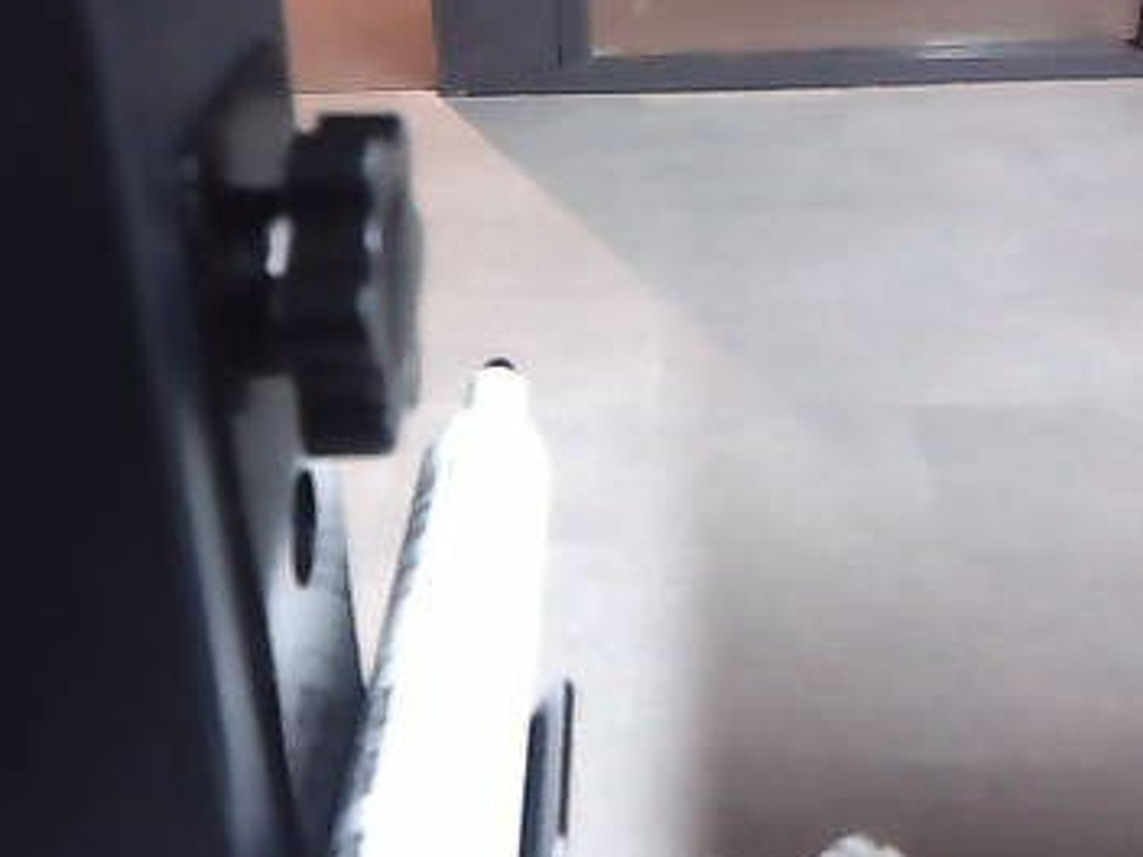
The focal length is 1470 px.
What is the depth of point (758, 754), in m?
1.327
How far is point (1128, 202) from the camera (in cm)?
232.7
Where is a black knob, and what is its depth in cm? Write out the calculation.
Location: (342, 322)
Opposite edges: (339, 453), (349, 119)
Size in pixels = sqrt((349 - 339)**2 + (453 - 119)**2) = 334 px
Actual size ~ 2.2 cm
Distance from the camera = focal length * actual size / size in pixels = 1470 * 2.2 / 334 = 9.7 cm
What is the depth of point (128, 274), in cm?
8.3
